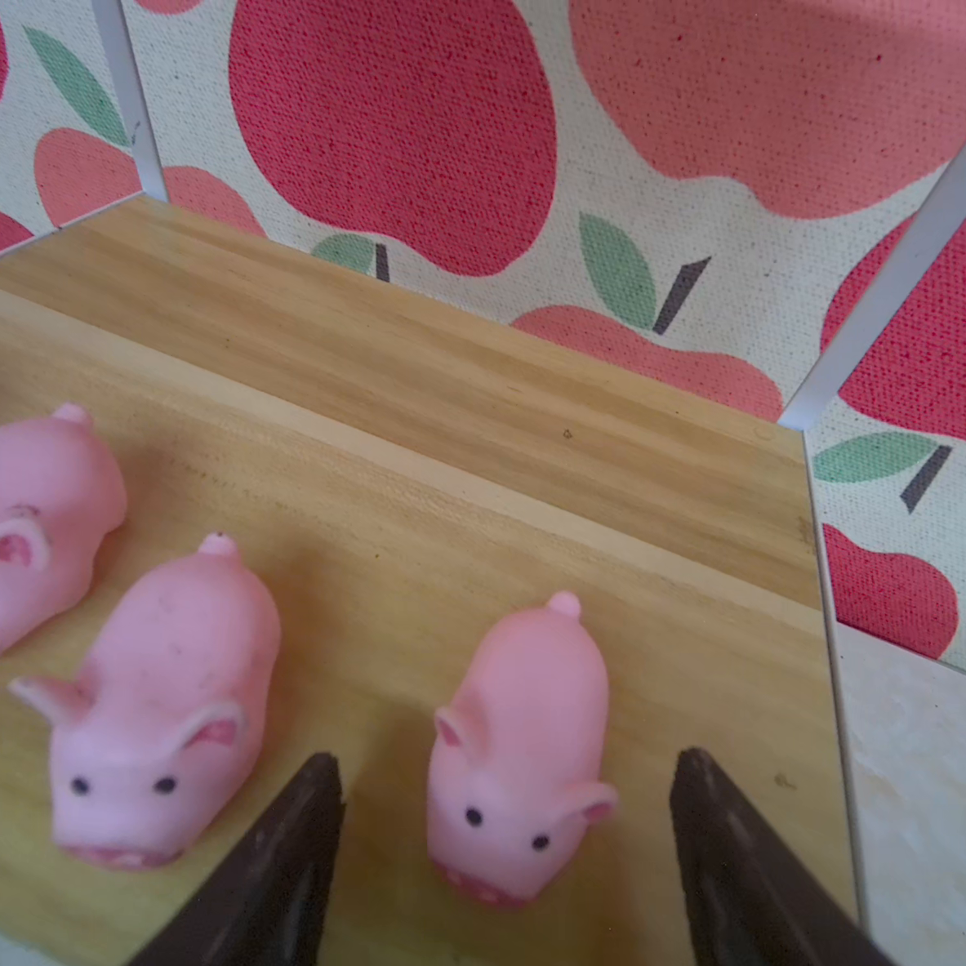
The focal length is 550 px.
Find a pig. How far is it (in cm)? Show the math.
Position in the image: (522, 678)
Endpoints: (433, 747), (604, 747)
Size in pixels = 604 - 433 = 171 px
True size ~ 3.0 cm
Distance = focal length * true size / size in pixels = 550 * 3.0 / 171 = 9.6 cm
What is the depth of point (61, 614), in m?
0.12
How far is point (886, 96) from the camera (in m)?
0.23
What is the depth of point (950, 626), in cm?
36.5
